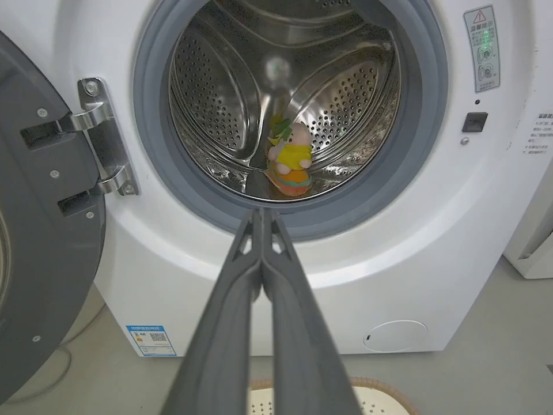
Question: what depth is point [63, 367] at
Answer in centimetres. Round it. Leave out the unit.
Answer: 58

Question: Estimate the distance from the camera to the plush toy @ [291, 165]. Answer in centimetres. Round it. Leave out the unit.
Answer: 63

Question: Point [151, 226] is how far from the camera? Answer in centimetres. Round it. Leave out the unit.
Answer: 39

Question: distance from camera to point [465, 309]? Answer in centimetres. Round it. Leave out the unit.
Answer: 48

